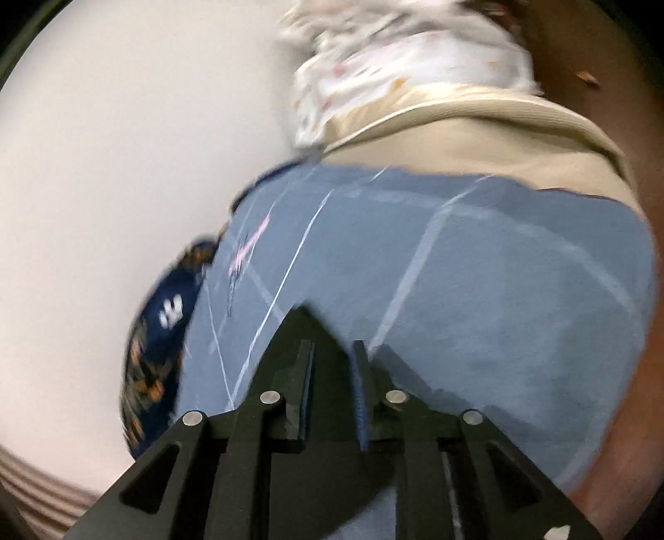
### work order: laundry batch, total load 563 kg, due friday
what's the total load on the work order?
the total load is 563 kg.

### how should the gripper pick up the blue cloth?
pinch a loose edge and lift gently

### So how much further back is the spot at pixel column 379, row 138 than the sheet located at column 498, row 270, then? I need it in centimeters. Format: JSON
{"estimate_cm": 19.3}

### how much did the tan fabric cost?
there's no way to tell its price from the photo.

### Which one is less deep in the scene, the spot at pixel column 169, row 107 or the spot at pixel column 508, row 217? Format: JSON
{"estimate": "spot at pixel column 508, row 217"}

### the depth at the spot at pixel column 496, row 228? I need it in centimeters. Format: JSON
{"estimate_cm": 9.7}

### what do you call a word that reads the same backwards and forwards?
a palindrome

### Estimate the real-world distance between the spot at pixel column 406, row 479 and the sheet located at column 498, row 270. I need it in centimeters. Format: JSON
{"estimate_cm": 8.7}

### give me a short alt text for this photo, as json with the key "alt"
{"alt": "a black two-fingered gripper over blue fabric with pale lines, with more cloth piled behind it"}

